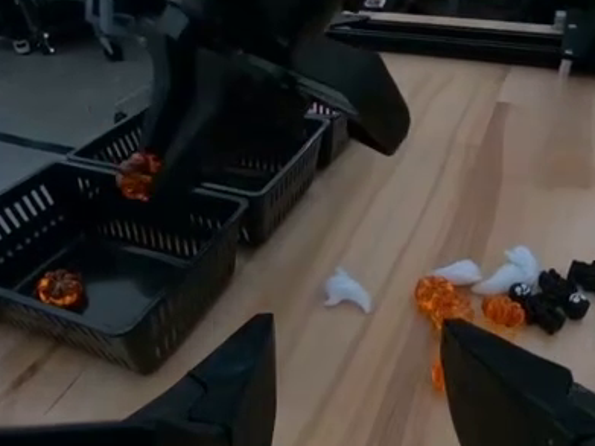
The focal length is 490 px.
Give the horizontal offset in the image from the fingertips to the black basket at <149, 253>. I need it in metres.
Should be 0.138 metres left.
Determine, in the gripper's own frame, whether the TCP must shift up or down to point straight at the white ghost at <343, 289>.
Move the gripper down.
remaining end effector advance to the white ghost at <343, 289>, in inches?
6.7 inches or so.
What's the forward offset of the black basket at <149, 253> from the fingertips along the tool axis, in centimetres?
21.6 centimetres more.
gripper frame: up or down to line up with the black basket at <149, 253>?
It's down in the gripper's frame.
